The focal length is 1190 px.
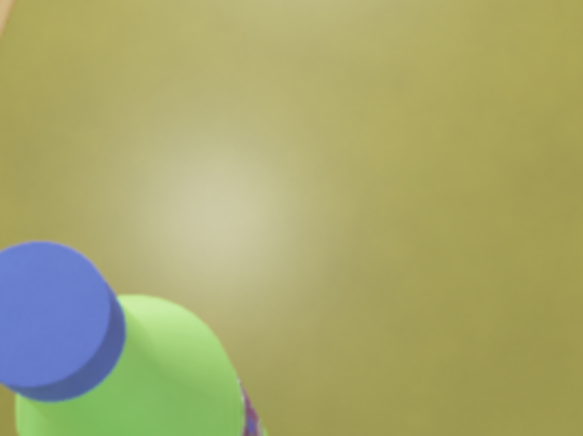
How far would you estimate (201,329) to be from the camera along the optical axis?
33.1 centimetres

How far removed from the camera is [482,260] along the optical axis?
1.578 ft

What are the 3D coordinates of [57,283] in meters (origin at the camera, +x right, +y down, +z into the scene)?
(-0.047, 0.013, 0.245)

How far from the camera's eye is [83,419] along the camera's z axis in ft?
0.896

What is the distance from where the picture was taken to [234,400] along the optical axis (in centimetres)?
32.8

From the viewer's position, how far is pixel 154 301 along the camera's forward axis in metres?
0.332

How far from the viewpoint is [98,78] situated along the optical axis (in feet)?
1.700

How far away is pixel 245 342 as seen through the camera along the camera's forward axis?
476 mm

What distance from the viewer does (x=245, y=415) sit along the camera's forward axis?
354 mm

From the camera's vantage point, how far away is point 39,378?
0.238 m
